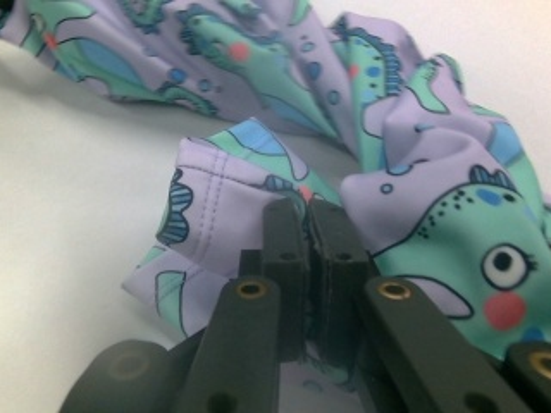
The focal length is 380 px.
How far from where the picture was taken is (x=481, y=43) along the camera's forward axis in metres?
0.256

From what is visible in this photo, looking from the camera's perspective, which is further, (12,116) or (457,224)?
(12,116)

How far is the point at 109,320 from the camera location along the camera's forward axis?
5.55 inches

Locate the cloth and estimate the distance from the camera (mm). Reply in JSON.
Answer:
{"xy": [420, 147], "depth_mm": 100}

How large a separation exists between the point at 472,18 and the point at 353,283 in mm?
283

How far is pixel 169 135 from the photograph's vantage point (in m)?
0.197

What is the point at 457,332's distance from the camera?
5.7cm

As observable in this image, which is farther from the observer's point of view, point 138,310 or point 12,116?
point 12,116

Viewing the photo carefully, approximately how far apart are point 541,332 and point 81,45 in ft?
0.706

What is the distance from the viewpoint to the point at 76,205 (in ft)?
0.559

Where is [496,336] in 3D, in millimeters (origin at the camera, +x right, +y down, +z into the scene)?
(48, 28, 81)

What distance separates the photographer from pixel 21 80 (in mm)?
223

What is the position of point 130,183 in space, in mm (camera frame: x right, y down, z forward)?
(-70, -11, 179)

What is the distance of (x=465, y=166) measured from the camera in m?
0.090

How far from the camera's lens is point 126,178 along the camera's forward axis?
0.181 metres

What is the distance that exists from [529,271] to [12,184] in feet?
0.678

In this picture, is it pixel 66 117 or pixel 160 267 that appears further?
pixel 66 117
